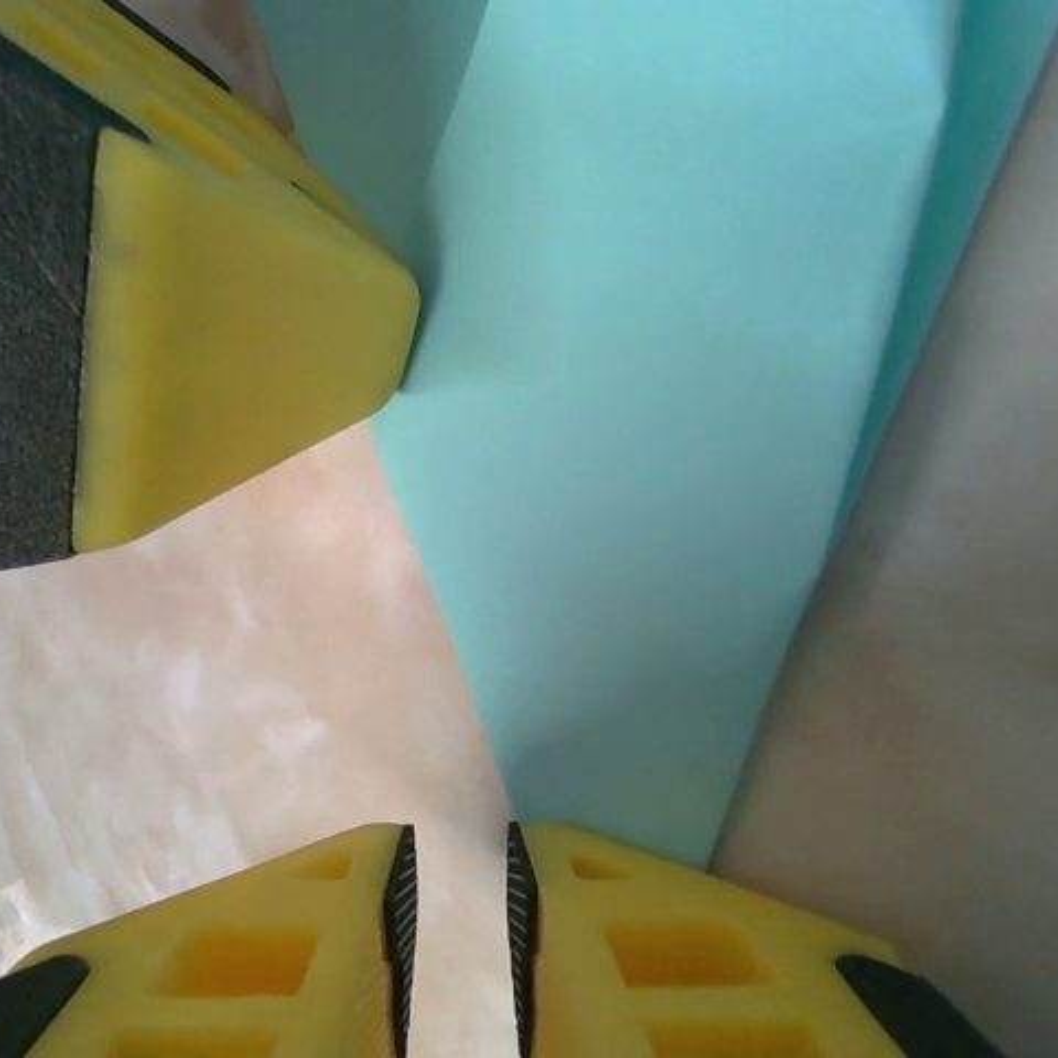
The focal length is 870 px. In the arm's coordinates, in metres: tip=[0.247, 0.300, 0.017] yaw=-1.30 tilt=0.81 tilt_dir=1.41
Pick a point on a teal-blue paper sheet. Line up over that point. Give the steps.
Teal-blue paper sheet: at (682, 219)
Going straight down, the gripper lands at: (506, 843)
Error right in the picture ≈ 0.020 m
Error up in the picture ≈ 0.065 m
Picture right, in the arm's axes = (cos(yaw), sin(yaw)) = (cos(-1.30), sin(-1.30)) = (0.267, -0.964)
Picture up, in the arm's axes = (-sin(yaw), cos(yaw)) = (0.964, 0.267)
Move = error right × picture right + error up × picture up = 0.020 × (0.267, -0.964) + 0.065 × (0.964, 0.267) = (0.068, -0.002) m
Goal = tip + move = (0.247, 0.300) + (0.068, -0.002) = (0.315, 0.298) m
Distance to move = √(0.068² + (-0.002)²) = 0.068 m
Lined up before the move (within 0.02 m)? 0.068 ≥ 0.02, so no
